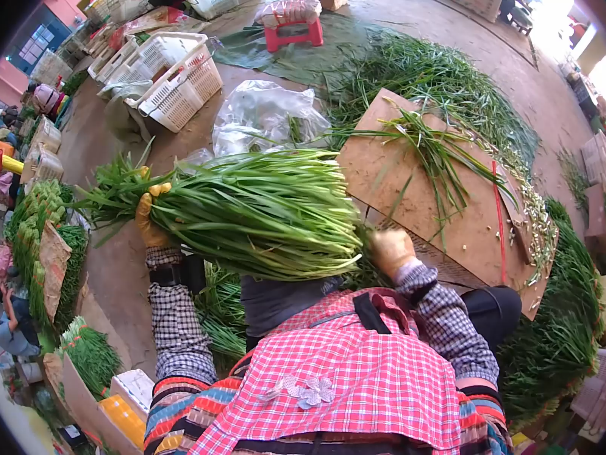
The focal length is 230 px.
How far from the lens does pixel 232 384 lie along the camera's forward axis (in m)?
0.199

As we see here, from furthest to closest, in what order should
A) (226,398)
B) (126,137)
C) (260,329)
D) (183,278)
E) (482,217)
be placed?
(126,137) > (482,217) > (260,329) > (183,278) > (226,398)

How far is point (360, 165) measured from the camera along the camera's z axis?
0.515 m

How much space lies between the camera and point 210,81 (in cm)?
99.4

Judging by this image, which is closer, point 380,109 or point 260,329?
point 260,329

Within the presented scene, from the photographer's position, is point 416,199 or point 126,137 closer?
point 416,199

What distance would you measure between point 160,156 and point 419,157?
4.041 feet

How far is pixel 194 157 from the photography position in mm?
951

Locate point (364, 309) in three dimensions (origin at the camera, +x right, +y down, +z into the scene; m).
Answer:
(0.100, 0.133, 0.354)

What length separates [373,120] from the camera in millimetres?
533

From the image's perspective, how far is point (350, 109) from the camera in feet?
3.191

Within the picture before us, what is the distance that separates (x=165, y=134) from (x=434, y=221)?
1.344 m

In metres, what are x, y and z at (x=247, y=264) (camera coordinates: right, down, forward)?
(-0.089, 0.059, 0.362)

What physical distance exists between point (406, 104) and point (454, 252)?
412 mm

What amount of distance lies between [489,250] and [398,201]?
0.953ft

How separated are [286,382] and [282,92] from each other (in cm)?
102.6

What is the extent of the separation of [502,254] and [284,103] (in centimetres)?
99.5

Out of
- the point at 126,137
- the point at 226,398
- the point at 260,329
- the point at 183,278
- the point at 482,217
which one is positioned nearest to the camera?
the point at 226,398

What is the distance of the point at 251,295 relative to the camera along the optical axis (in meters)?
0.441

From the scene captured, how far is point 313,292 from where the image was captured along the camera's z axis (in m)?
0.459

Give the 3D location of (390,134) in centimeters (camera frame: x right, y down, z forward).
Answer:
(21.8, -23.7, 52.2)

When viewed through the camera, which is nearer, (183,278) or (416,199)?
(183,278)

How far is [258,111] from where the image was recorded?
40.97 inches
